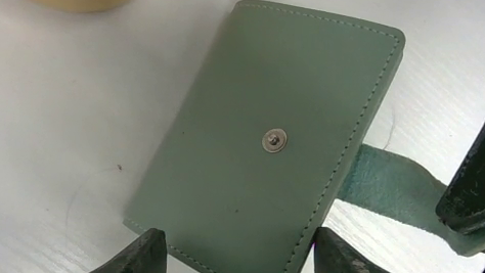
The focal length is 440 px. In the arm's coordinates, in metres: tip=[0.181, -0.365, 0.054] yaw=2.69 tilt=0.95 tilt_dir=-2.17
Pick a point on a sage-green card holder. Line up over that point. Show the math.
Sage-green card holder: pixel (248, 170)
Spot straight below the gripper: (238, 237)
Error right in the image ~ 0.005 m
Error up in the image ~ 0.022 m
Image right, in the arm's axes = (cos(yaw), sin(yaw)) = (cos(2.69), sin(2.69)) = (-0.900, 0.436)
Image up, in the arm's axes = (-sin(yaw), cos(yaw)) = (-0.436, -0.900)
Move = error right * image right + error up * image up = 0.005 * (-0.900, 0.436) + 0.022 * (-0.436, -0.900) = (-0.014, -0.018) m
New position = tip + move = (0.181, -0.365) + (-0.014, -0.018) = (0.167, -0.383) m
Length of the move = sqrt((-0.014)**2 + (-0.018)**2) = 0.023 m
Already lined up (within 0.02 m)? 0.023 >= 0.02, so no
